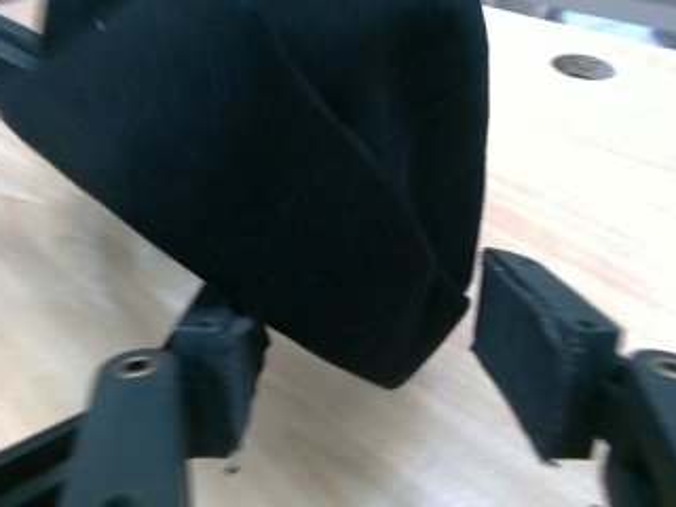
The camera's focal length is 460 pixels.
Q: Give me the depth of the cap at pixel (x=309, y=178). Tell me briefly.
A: The cap at pixel (x=309, y=178) appears at a camera distance of 7.7 cm.
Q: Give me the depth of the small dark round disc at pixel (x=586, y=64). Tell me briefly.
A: The small dark round disc at pixel (x=586, y=64) appears at a camera distance of 38.5 cm.
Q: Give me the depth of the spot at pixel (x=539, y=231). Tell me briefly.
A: The spot at pixel (x=539, y=231) appears at a camera distance of 24.2 cm.
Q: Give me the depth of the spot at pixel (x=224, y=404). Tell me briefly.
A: The spot at pixel (x=224, y=404) appears at a camera distance of 7.3 cm.
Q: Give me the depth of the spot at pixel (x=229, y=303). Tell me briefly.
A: The spot at pixel (x=229, y=303) appears at a camera distance of 8.2 cm.
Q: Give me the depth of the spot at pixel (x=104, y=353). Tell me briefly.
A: The spot at pixel (x=104, y=353) appears at a camera distance of 19.0 cm.
